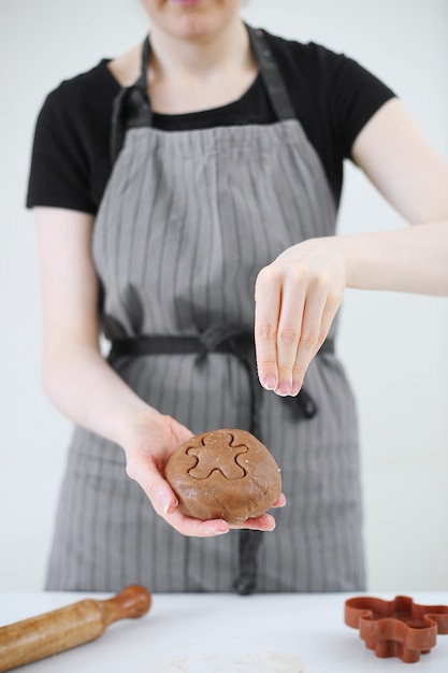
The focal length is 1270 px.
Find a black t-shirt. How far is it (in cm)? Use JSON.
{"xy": [95, 94], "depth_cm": 152.6}
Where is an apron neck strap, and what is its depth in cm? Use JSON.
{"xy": [143, 108], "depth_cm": 150.4}
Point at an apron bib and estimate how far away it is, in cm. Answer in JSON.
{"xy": [192, 294], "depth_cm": 145.7}
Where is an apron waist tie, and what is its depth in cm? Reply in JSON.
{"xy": [247, 358], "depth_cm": 145.1}
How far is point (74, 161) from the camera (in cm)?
150.7
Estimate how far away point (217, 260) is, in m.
1.447
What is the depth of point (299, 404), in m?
1.456
